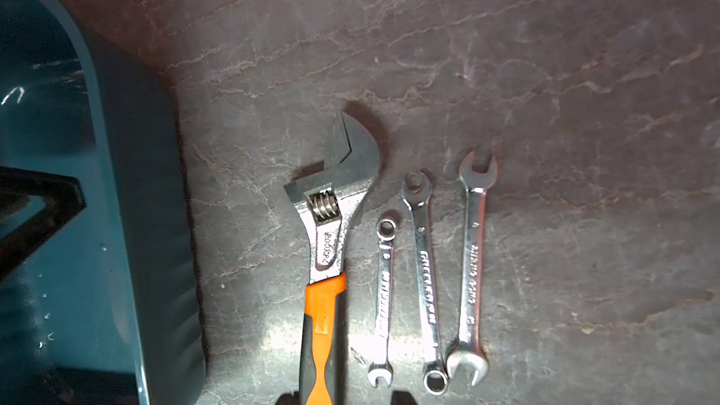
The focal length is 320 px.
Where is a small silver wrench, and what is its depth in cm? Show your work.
Location: (466, 352)
Edge pixels: (467, 364), (477, 171)
Apparent size = sqrt((477 - 467)^2 + (364 - 171)^2) = 193 px
Physical size ≈ 10.1 cm
Depth = focal length * physical size / apparent size = 320 * 10.1 / 193 = 16.7 cm
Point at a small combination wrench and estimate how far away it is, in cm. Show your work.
Location: (379, 370)
Edge pixels: (380, 379), (384, 216)
Apparent size = sqrt((384 - 380)^2 + (379 - 216)^2) = 163 px
Physical size ≈ 9.4 cm
Depth = focal length * physical size / apparent size = 320 * 9.4 / 163 = 18.5 cm
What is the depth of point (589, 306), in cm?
16.9
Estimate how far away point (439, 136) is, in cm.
17.1
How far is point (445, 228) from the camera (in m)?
0.177
